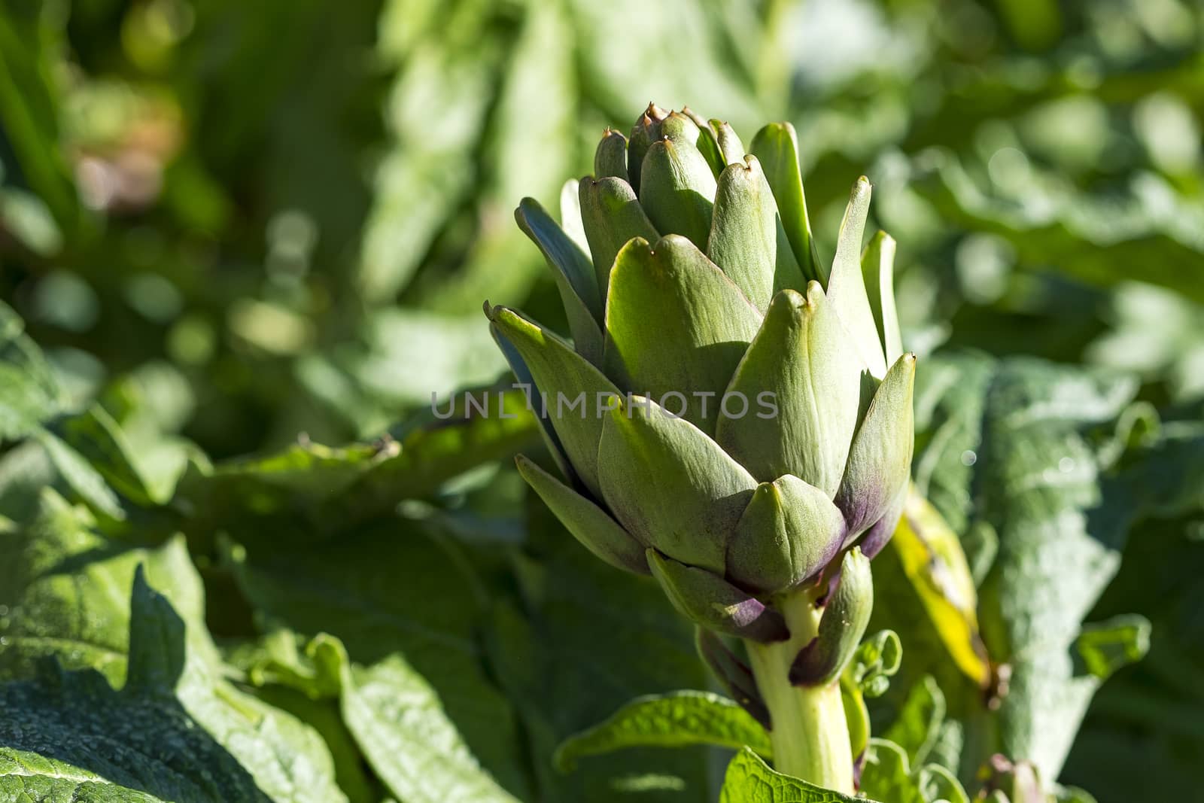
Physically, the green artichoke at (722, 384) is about 4.4 inches in length.
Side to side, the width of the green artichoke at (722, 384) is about 2.9 inches.
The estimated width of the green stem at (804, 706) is 0.6 inches.
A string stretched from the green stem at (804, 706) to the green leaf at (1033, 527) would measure 5.7 inches.
